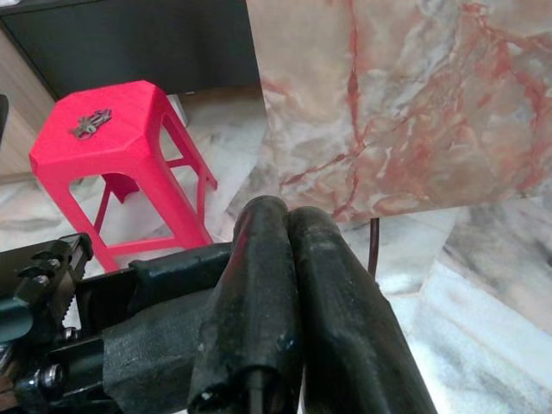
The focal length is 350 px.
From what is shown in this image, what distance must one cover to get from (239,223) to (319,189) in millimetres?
609

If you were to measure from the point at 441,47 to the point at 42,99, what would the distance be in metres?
1.24

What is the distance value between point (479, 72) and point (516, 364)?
2.031 ft

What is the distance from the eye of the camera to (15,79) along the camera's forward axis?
1090mm

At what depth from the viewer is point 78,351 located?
99mm

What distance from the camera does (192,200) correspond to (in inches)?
45.62

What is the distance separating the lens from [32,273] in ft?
0.36

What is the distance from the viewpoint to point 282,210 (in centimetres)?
8.7

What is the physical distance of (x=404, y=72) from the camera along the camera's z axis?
51.7 cm

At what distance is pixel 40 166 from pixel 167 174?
0.27 metres

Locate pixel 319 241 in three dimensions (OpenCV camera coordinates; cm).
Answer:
(1.0, 0.9, 7.3)

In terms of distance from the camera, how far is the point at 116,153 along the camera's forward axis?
0.75m

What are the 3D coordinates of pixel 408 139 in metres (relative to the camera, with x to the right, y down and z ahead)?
(0.239, -0.108, 0.605)

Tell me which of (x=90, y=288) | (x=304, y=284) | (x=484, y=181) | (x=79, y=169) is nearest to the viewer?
(x=304, y=284)

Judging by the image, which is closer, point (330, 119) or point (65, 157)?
point (330, 119)

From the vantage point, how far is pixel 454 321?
807 millimetres

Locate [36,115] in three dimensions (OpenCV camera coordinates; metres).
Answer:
(-0.775, -0.284, 1.159)

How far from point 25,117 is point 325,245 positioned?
1.34m

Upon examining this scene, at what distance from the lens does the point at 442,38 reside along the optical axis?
0.48 metres

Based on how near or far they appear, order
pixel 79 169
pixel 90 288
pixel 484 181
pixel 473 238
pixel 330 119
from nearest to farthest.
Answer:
1. pixel 90 288
2. pixel 330 119
3. pixel 484 181
4. pixel 79 169
5. pixel 473 238

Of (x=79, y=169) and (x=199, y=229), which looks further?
(x=199, y=229)

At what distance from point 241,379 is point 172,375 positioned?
45 mm

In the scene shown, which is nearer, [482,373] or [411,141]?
[411,141]
